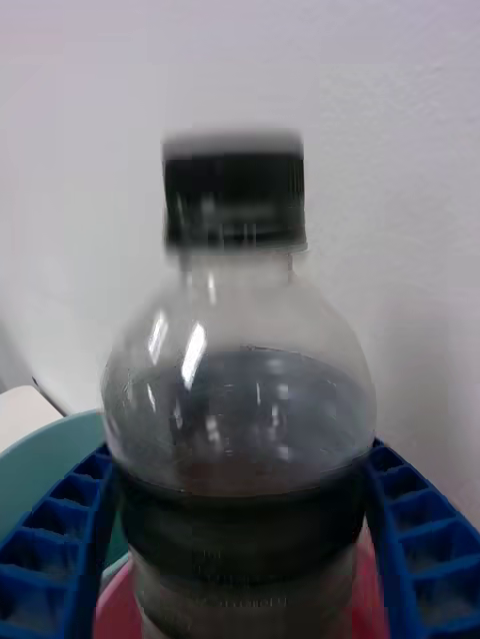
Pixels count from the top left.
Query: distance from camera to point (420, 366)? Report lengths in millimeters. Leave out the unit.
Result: 156
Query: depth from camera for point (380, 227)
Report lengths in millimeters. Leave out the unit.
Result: 144
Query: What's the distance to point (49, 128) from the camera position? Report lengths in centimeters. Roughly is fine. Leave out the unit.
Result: 30
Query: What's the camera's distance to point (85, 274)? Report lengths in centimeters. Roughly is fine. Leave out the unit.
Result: 36
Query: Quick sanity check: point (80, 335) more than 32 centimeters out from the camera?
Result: yes
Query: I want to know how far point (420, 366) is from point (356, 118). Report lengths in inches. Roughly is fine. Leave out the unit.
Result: 4
